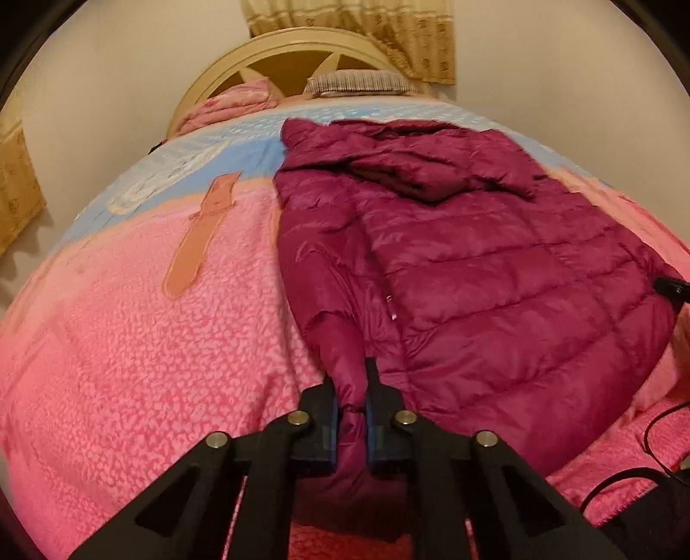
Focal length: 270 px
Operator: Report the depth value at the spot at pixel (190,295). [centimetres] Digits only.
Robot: 18.2
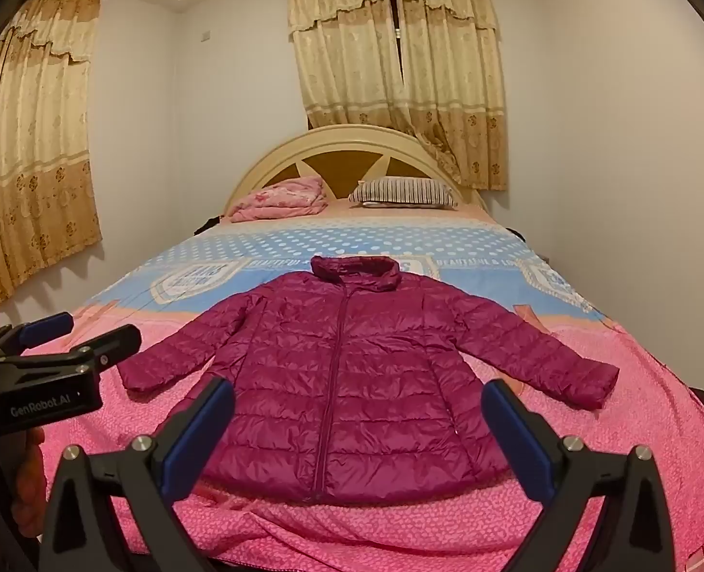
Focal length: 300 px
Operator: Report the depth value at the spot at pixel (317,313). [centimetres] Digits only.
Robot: 57.4
